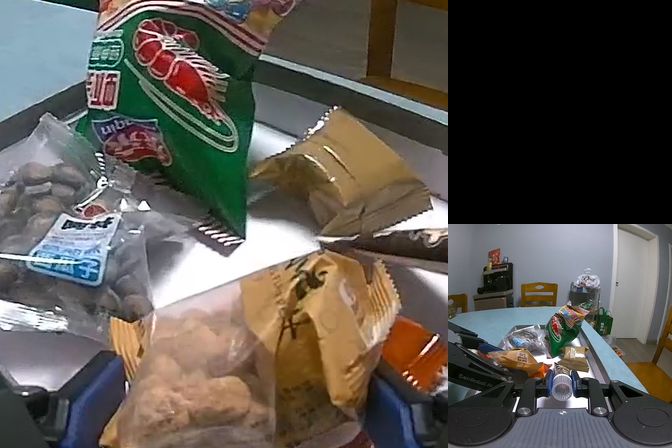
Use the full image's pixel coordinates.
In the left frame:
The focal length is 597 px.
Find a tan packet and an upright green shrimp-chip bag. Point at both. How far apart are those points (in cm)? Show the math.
Tan packet: at (342, 172), depth: about 23.2 cm
Upright green shrimp-chip bag: at (177, 103), depth: about 22.6 cm
Difference in the image plane: about 6.9 cm
Depth difference = 23.2 - 22.6 = 0.6 cm
Distance = sqrt(difference in the image plane^2 + depth difference^2) = sqrt(6.9^2 + 0.6^2) = 6.9 cm
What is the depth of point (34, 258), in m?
0.184
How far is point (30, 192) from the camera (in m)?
0.211
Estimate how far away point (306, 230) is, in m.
0.247
